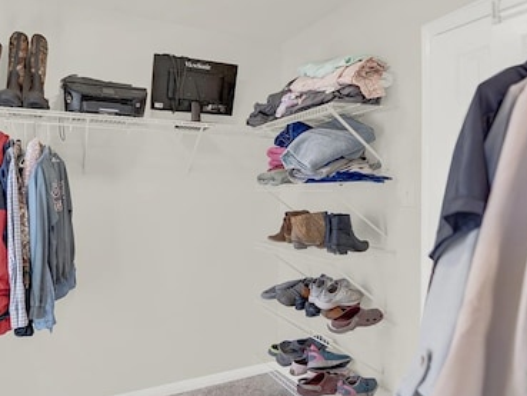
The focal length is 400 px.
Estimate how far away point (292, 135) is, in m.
2.278
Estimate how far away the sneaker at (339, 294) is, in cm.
201.8
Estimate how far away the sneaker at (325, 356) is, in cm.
212.3
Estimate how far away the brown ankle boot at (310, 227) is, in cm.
211.5
